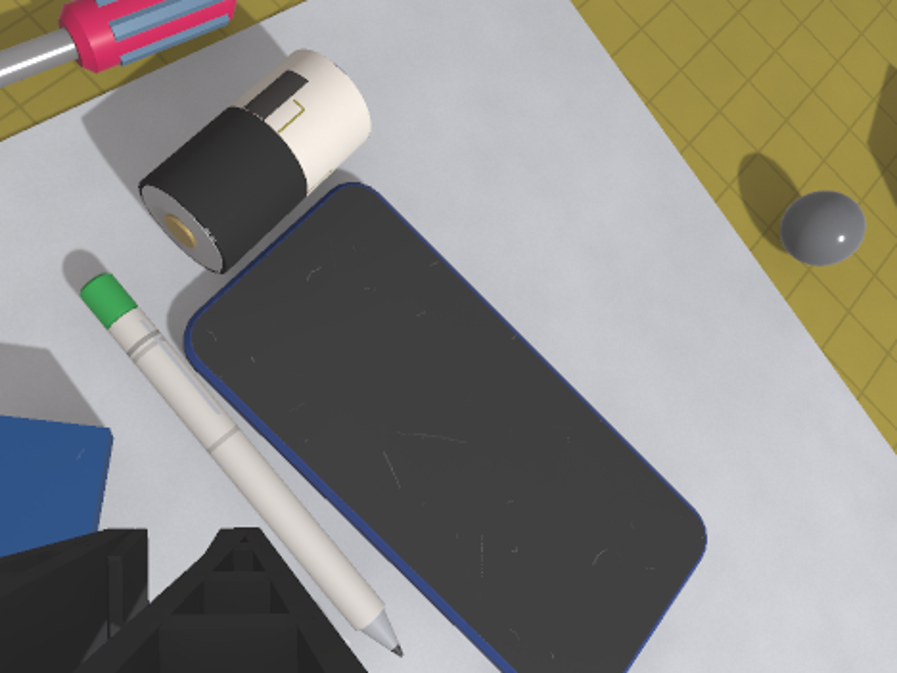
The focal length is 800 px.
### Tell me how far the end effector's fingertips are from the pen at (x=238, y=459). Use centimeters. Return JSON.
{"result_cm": 7.8}

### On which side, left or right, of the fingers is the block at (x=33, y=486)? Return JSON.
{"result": "left"}

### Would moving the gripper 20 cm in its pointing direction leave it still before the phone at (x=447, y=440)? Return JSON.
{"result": false}

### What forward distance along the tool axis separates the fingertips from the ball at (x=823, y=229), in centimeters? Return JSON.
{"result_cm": 13.8}

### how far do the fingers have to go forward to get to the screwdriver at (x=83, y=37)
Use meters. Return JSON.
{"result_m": 0.091}

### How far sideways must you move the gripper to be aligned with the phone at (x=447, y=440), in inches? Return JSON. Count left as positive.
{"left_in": -2.1}

